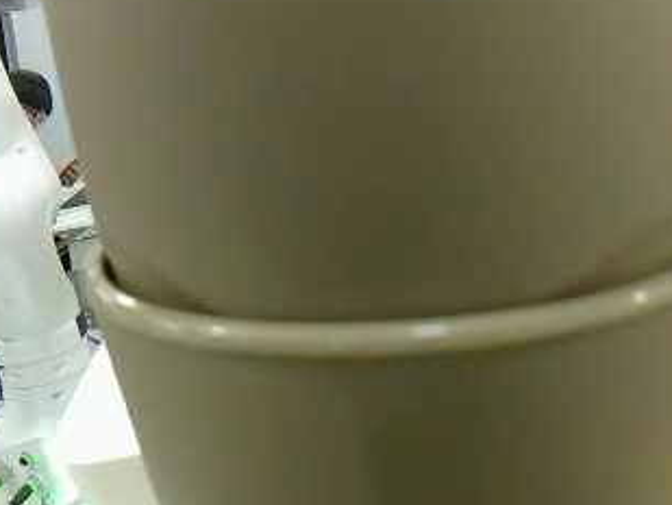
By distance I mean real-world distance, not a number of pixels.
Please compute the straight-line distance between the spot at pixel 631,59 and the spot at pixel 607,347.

My estimate is 2.5 centimeters.

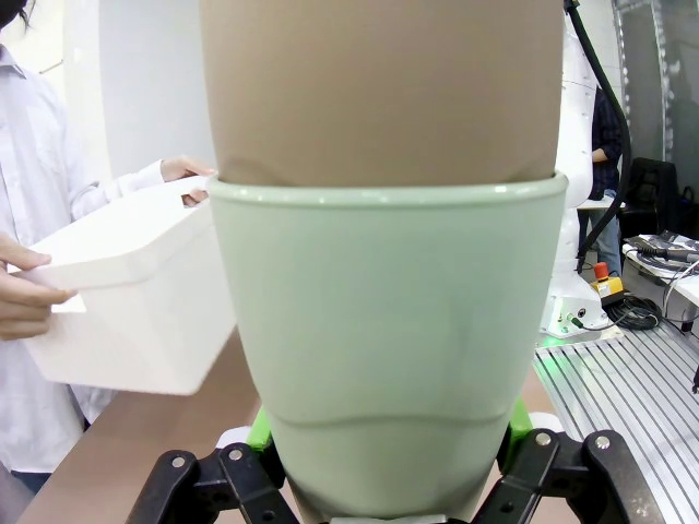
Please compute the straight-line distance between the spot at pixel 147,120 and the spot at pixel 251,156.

My estimate is 237.4 centimeters.

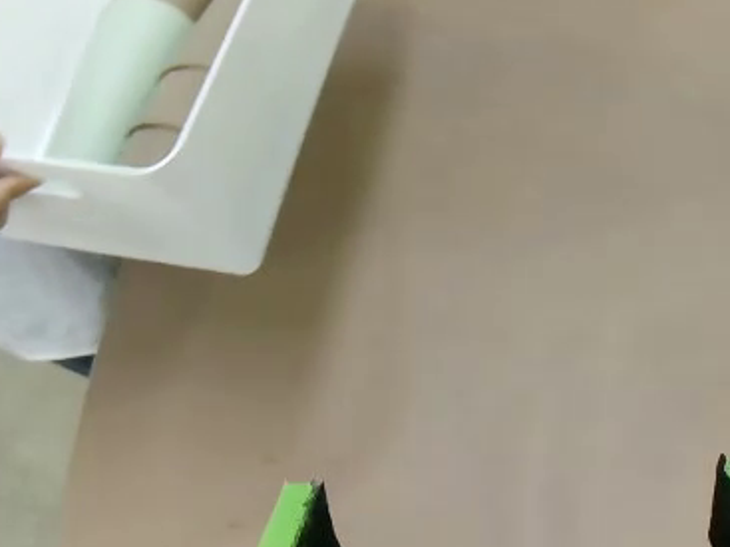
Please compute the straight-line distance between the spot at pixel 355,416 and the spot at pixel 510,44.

My estimate is 39.4 centimeters.

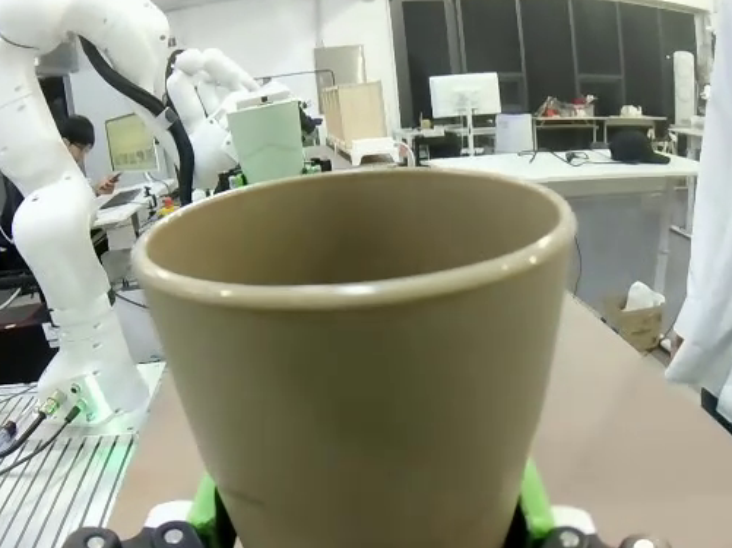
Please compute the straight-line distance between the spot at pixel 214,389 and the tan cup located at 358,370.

My estimate is 2.2 centimeters.

